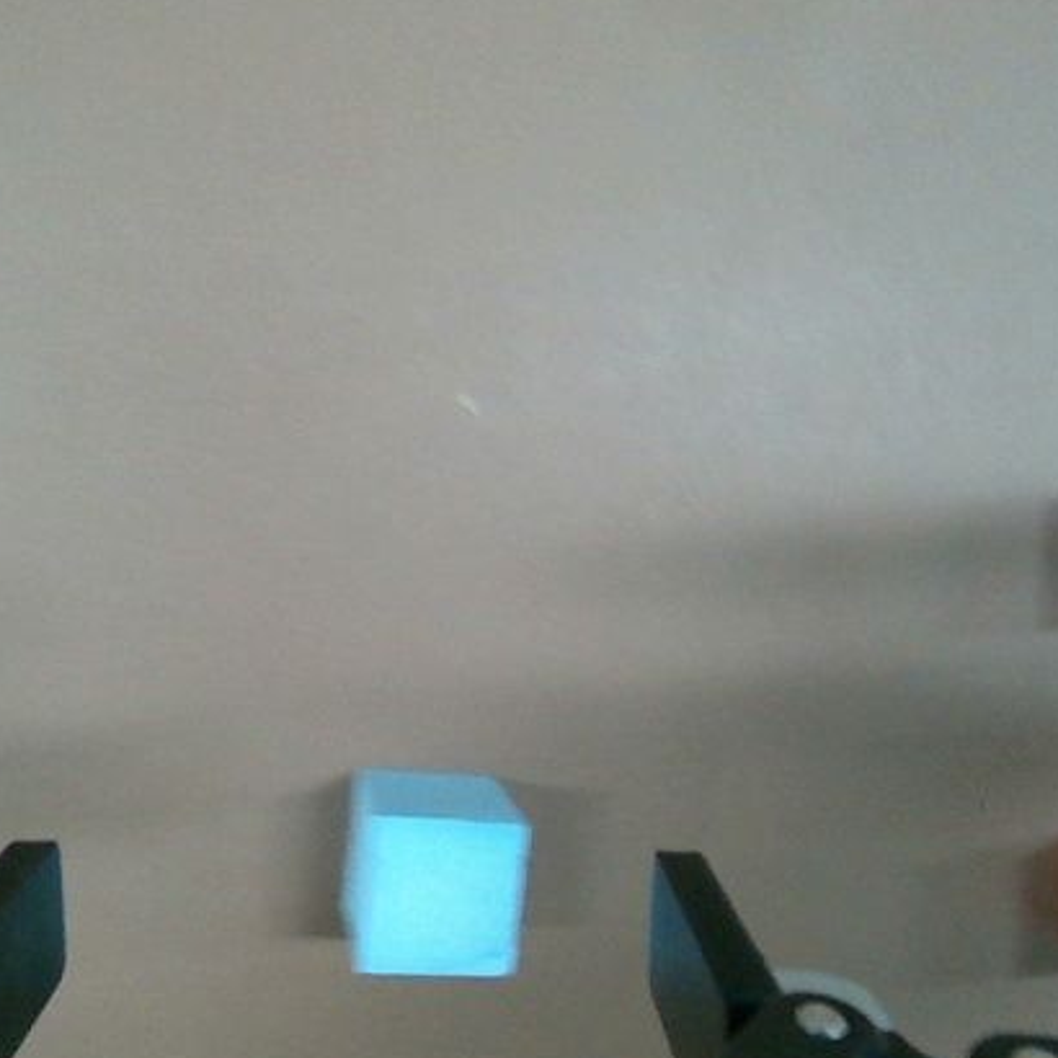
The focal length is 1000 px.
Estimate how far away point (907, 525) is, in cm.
43.9
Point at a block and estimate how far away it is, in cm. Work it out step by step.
Location: (439, 870)
Edges: (427, 977), (443, 774)
Size in the image = √((443 − 427)² + (977 − 774)²) = 204 px
True size ≈ 7.7 cm
Depth = focal length × true size ÷ size in the image = 1000 × 7.7 ÷ 204 = 37.7 cm
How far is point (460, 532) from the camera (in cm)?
41.3
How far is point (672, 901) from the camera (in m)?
0.134
